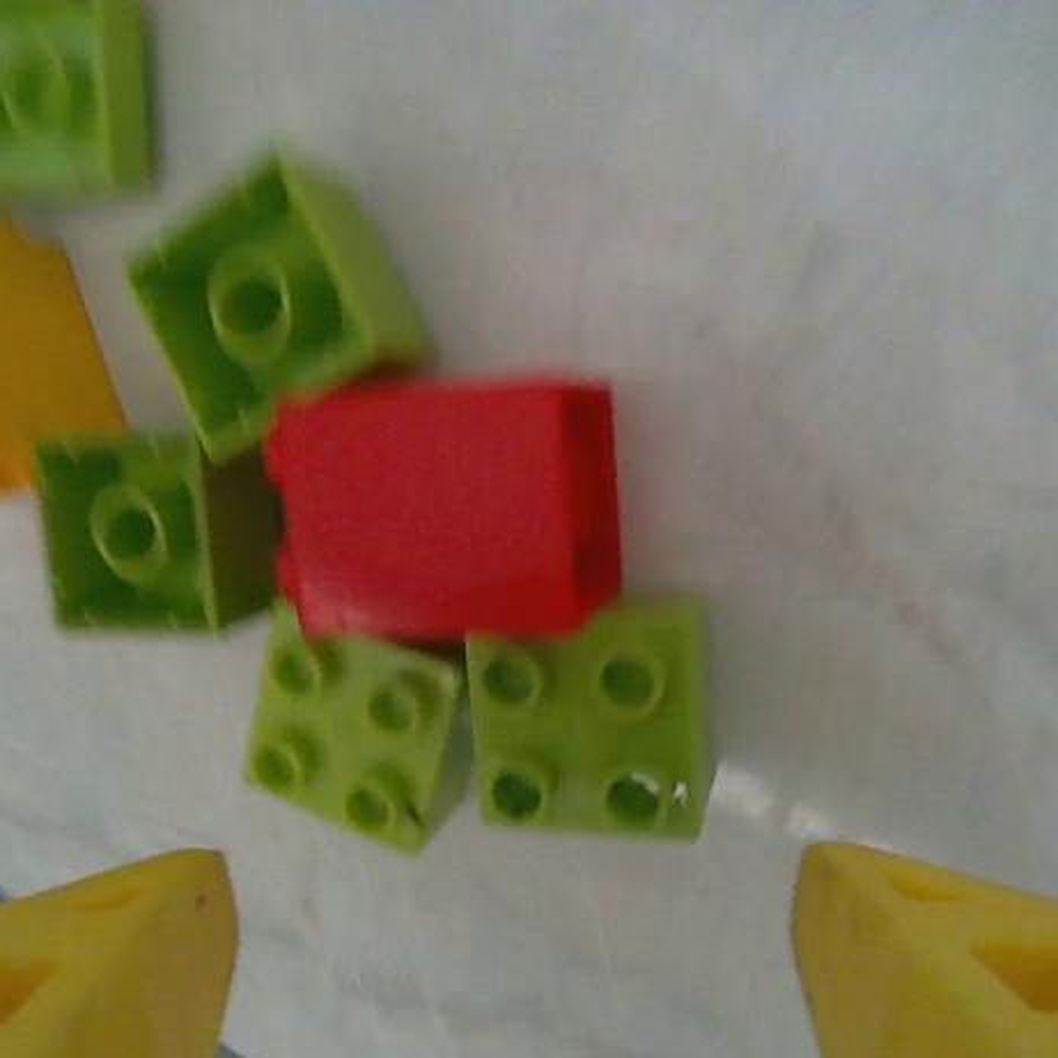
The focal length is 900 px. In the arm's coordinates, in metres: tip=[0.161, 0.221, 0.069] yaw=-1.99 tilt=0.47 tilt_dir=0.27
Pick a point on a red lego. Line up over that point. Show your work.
Red lego: pixel (450, 506)
Spot straight below the gripper: (583, 787)
Offset right in the picture ≈ -0.013 m
Offset up in the picture ≈ 0.039 m
Picture right, in the arm's axes = (cos(yaw), sin(yaw)) = (cos(-1.99), sin(-1.99)) = (-0.407, -0.913)
Picture up, in the arm's axes = (-sin(yaw), cos(yaw)) = (0.913, -0.407)
Move = offset right * picture right + offset up * picture up = -0.013 * (-0.407, -0.913) + 0.039 * (0.913, -0.407) = (0.041, -0.004) m
Target = tip + move = (0.161, 0.221) + (0.041, -0.004) = (0.202, 0.217) m
Distance to move = sqrt(0.041^2 + (-0.004)^2) = 0.041 m
Lined up before moving (within 0.02 m)? 0.041 >= 0.02, so no
